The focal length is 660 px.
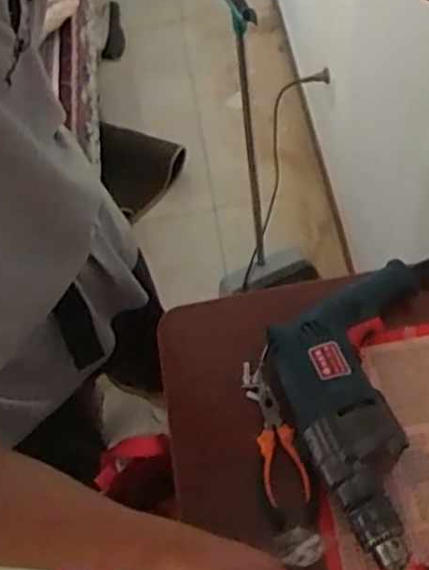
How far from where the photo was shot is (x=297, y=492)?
1.989 ft

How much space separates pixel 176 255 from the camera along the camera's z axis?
175.7cm

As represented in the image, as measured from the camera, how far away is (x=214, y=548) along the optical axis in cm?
52.5

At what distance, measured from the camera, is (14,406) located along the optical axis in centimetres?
69.7

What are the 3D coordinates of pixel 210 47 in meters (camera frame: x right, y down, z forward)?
(-0.009, -0.744, 2.121)

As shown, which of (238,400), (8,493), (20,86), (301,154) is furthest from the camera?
(301,154)

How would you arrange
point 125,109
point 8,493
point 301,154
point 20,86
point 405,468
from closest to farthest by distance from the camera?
point 20,86, point 8,493, point 405,468, point 301,154, point 125,109

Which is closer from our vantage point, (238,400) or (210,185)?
(238,400)

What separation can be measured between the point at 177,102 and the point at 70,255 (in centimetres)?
159.3

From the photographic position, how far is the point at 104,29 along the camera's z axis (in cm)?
222.0

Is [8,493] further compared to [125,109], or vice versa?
[125,109]

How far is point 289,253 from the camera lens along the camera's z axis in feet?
5.627

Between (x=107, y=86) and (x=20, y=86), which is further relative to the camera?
(x=107, y=86)

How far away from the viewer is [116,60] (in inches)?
85.50

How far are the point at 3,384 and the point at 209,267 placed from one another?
1.093 m

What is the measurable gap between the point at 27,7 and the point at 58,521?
366 millimetres

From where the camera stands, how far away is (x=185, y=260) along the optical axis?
1.747 meters

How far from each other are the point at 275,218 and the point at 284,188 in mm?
93

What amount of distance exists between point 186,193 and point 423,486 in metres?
1.364

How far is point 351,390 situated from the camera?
60.2 cm

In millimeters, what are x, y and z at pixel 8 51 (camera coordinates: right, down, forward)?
(-105, -119, 354)

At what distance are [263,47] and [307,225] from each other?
659 mm

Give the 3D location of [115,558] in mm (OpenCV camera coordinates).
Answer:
(-79, 219, 520)
